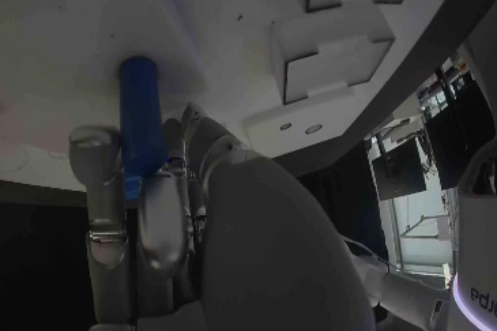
- max dimension of the blue peg: 4.0 cm
- range to the blue peg: 5.9 cm
